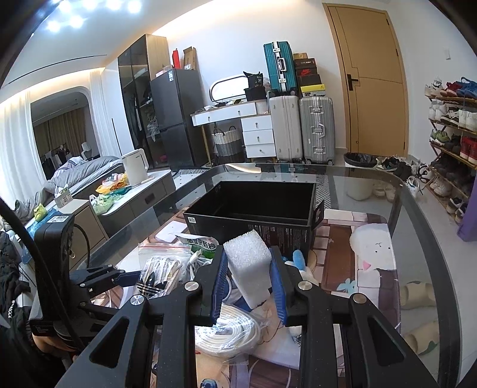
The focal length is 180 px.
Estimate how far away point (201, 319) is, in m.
0.061
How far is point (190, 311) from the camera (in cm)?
6.2
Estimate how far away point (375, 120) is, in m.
1.691
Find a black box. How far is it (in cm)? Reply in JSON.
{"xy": [280, 210], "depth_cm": 32.1}
